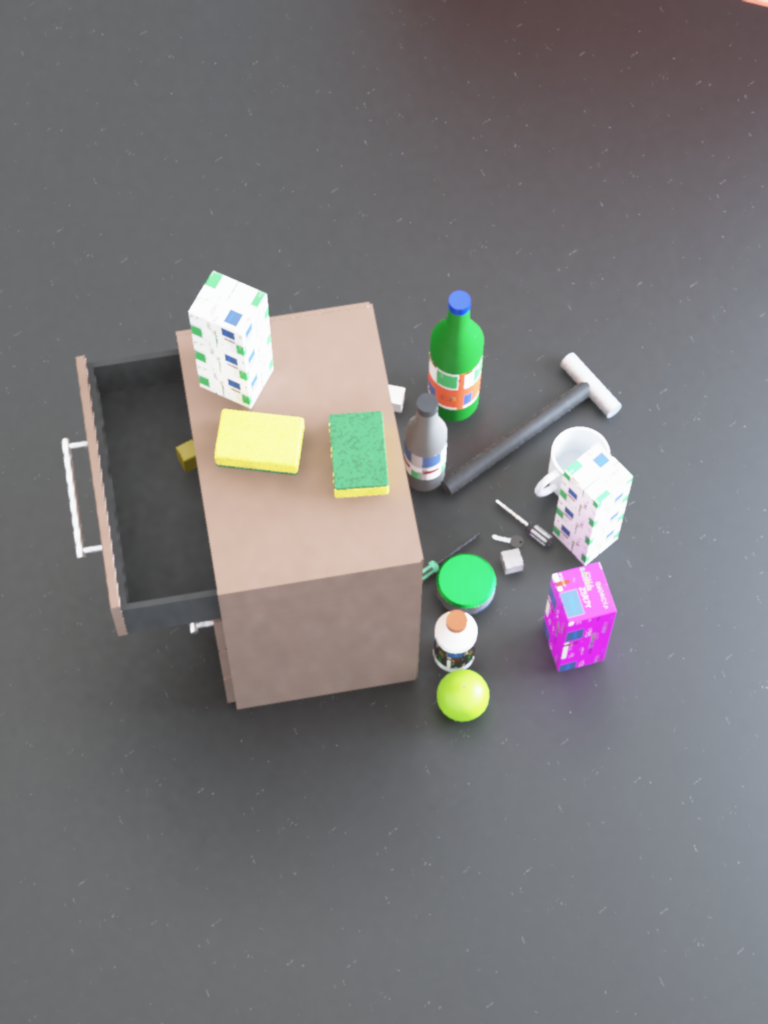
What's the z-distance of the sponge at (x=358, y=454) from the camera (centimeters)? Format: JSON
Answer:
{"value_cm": 285}
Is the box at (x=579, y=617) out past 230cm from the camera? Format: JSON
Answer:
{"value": true}
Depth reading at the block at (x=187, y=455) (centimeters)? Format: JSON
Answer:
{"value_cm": 296}
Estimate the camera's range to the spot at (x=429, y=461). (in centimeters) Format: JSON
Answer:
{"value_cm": 325}
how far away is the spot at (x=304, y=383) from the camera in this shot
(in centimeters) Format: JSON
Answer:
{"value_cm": 293}
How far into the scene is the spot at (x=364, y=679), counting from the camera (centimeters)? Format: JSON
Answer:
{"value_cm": 318}
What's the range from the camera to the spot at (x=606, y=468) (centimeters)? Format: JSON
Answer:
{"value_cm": 312}
